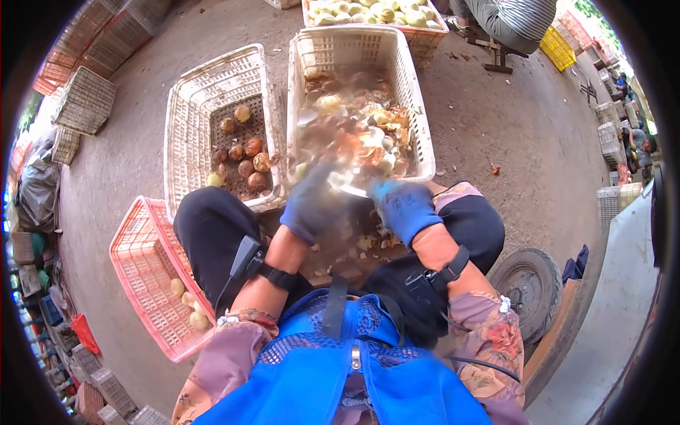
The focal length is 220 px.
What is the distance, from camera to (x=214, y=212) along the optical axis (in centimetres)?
32.0

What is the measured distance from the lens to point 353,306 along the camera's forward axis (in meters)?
0.342

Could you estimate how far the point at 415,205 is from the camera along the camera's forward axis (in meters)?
0.317

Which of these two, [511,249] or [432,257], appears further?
[511,249]

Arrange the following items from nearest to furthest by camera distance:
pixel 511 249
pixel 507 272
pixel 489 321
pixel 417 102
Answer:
pixel 489 321
pixel 417 102
pixel 507 272
pixel 511 249

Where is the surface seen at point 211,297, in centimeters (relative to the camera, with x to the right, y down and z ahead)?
(-22.5, 14.5, 32.5)

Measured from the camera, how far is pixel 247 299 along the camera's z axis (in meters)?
0.307

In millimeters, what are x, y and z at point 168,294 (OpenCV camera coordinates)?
(-693, 320, 656)

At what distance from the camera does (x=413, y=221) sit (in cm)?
31.8

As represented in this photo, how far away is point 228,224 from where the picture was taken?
0.341 m

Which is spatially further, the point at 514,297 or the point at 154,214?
the point at 514,297

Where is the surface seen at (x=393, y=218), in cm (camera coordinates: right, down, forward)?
(8.7, 0.2, 32.4)

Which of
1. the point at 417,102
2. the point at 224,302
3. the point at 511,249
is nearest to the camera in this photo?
the point at 224,302

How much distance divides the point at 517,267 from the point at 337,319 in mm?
744

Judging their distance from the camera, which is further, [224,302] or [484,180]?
[484,180]

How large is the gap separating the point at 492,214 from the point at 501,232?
1.50 inches

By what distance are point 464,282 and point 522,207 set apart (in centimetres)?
79.5

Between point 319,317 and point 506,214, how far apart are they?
0.858 m

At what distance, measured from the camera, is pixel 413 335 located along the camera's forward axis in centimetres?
35.2

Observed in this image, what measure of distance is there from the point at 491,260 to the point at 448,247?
0.106 m

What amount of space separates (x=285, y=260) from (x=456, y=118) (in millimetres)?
832

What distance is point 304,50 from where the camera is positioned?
1.786 feet

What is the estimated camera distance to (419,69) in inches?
27.37
